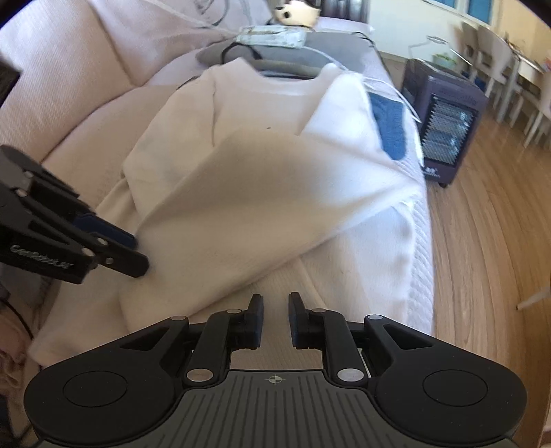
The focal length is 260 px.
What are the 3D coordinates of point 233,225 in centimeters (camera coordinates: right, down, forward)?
(-2.3, -0.6, 13.2)

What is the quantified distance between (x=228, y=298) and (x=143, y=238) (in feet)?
0.22

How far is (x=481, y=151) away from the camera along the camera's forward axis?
1060mm

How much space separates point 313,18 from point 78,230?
64.62 inches

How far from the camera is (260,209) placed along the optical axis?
0.13 m

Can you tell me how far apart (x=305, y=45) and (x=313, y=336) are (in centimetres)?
53.6

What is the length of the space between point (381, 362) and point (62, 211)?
7.61 inches

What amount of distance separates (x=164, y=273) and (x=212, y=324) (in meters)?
0.08

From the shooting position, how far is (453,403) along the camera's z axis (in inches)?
1.43

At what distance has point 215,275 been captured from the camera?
129mm

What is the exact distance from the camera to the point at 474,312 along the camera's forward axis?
0.53 m

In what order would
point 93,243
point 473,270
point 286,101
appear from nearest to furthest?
point 93,243, point 286,101, point 473,270

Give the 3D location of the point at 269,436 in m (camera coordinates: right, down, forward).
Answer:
(-0.001, 0.036, 0.036)

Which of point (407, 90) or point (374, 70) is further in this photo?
point (407, 90)

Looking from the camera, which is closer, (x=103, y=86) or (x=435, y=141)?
(x=103, y=86)

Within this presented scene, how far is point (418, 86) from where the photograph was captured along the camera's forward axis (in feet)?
1.96

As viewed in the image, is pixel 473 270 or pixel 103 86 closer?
pixel 103 86

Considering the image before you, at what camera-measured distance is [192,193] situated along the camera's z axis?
0.443ft

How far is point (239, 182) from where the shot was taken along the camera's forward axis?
131mm

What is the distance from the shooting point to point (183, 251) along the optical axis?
0.14 m

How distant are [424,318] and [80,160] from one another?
1.558 ft

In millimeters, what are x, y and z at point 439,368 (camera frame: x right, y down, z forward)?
(40, 32, 48)

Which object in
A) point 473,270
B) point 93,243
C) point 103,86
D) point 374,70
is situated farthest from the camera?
point 473,270
